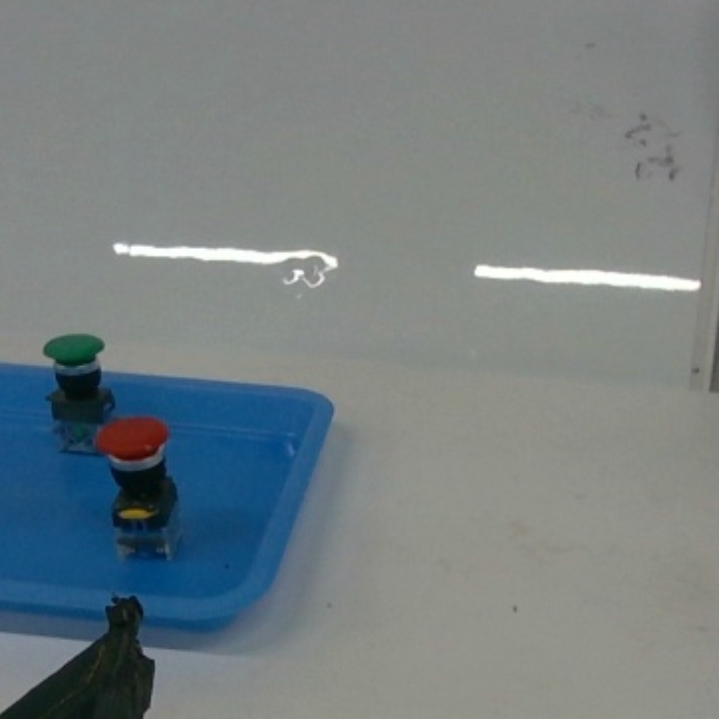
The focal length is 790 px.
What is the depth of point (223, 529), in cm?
48.8
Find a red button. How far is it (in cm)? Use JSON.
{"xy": [132, 437], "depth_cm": 42.2}
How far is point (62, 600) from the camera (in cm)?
38.2
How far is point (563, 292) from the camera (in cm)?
74.0
